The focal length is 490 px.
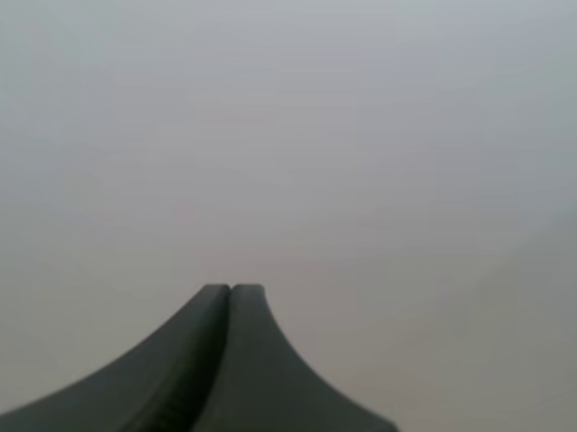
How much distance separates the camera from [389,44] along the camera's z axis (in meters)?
0.424

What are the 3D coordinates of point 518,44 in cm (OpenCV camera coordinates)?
(21.3, -15.9, 44.1)

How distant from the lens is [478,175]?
0.469 metres

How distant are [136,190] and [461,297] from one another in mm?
334

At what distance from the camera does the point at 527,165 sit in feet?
1.551

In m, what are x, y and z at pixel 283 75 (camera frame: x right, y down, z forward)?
(-0.004, -0.123, 0.420)

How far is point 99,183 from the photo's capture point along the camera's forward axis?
428 mm

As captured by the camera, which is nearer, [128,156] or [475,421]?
[128,156]

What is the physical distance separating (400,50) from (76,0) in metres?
0.277

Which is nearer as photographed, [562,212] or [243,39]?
[243,39]

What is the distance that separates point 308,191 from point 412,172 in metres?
0.101

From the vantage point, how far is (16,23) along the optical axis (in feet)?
1.246

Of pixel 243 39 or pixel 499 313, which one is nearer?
pixel 243 39

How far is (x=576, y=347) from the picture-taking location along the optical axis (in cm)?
53.1

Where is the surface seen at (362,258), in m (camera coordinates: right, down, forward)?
(0.071, 0.040, 0.476)

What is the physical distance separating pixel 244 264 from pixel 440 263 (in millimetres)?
193

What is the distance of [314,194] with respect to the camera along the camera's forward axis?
0.454 metres

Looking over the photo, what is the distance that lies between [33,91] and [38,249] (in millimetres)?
140

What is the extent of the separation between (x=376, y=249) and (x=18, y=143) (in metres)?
0.335

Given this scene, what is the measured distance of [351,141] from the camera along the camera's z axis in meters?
0.445

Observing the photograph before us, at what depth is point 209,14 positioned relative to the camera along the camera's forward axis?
0.398 metres
